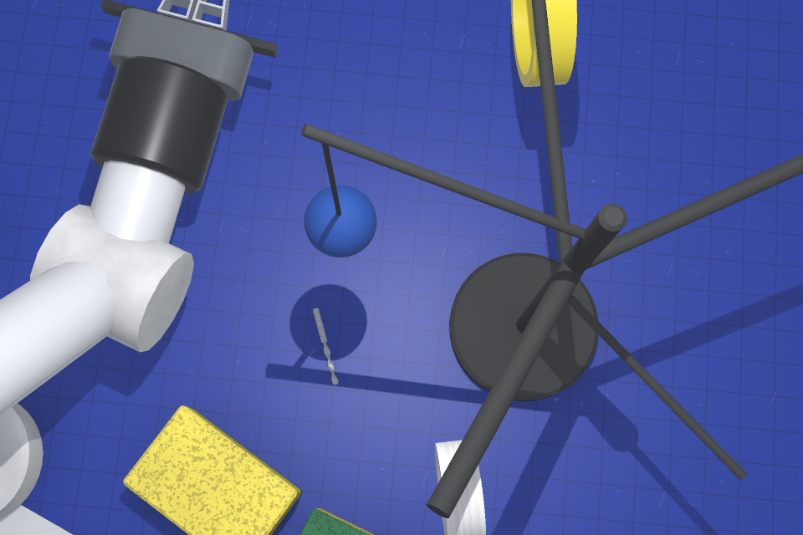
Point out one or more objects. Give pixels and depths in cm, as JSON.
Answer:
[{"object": "ball", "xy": [343, 226], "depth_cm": 52.7}, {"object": "sponge", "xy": [210, 481], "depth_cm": 66.8}]

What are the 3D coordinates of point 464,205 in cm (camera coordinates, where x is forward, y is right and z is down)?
(75.0, 4.7, -4.7)

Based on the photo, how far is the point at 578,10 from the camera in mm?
784

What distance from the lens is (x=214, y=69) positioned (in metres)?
0.647

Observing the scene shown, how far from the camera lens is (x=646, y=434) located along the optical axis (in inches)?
28.13

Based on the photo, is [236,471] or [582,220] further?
[582,220]

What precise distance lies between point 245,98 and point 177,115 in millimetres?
144

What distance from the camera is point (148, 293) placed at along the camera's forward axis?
605 millimetres

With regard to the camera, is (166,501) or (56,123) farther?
(56,123)

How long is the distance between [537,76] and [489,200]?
0.596ft

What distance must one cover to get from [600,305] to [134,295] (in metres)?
0.334

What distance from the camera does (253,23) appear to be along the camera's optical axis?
78.0 centimetres

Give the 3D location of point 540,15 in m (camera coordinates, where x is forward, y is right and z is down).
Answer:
(0.549, 0.077, -0.139)

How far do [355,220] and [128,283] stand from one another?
0.540ft

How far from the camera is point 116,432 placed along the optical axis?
71.2 cm

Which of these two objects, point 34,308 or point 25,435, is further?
point 25,435

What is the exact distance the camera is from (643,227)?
0.519 meters

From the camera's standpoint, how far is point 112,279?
0.607 meters
